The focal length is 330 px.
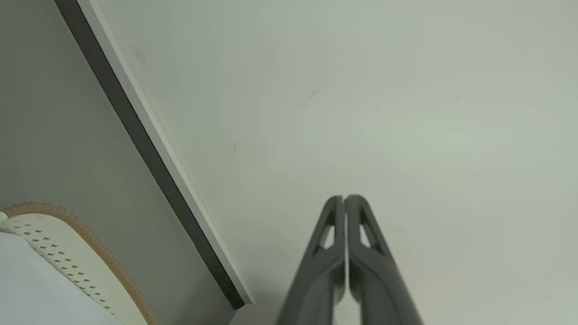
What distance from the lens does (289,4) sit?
0.505 meters

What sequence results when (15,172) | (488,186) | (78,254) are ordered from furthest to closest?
(488,186) → (15,172) → (78,254)

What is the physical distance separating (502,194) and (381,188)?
0.234 m

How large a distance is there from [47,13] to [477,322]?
108.3 cm

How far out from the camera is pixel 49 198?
526 millimetres

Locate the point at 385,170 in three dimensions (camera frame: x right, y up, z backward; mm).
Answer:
(184, -15, -601)

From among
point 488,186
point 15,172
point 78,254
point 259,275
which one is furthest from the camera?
point 259,275

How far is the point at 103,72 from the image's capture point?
63.0 cm

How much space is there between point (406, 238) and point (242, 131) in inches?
15.89

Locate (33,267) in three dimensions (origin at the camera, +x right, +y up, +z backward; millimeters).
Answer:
(-298, -124, -410)

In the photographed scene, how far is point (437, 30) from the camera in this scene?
47.1 centimetres

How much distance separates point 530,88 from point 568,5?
124mm

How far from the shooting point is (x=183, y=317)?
0.738 meters

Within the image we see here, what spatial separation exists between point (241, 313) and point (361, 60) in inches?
23.74

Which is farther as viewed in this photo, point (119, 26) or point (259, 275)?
point (259, 275)

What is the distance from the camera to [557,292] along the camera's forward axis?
64.3 centimetres

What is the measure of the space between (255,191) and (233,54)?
0.273 m

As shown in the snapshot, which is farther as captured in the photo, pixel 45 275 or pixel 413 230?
pixel 413 230

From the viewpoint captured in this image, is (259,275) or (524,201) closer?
(524,201)

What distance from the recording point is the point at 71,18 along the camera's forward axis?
23.27 inches

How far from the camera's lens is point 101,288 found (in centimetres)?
44.4

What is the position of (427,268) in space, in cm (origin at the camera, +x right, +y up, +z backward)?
(31.3, -24.1, -69.4)

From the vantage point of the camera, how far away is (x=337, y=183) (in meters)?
0.639
